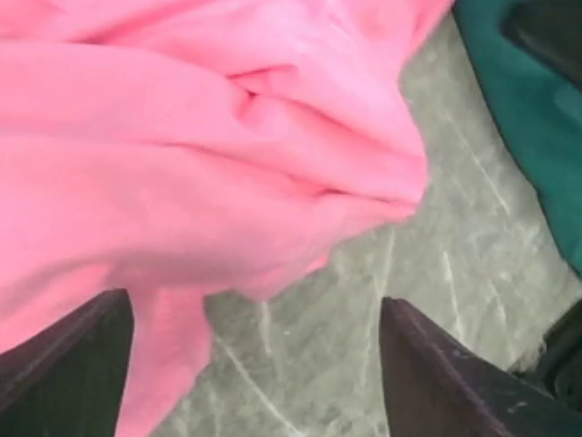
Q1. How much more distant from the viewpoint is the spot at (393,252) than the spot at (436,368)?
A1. Around 0.314 m, I think.

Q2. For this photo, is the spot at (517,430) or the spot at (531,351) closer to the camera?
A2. The spot at (517,430) is nearer.

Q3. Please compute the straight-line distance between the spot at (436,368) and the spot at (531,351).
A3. Around 0.381 m.

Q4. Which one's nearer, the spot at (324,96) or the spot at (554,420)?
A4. The spot at (554,420) is the nearer one.

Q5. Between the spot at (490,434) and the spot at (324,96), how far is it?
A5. About 0.253 m, straight-line.

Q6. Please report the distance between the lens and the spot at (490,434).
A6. 0.077 m.

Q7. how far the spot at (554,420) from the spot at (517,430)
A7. Best guess: 0.007 m.

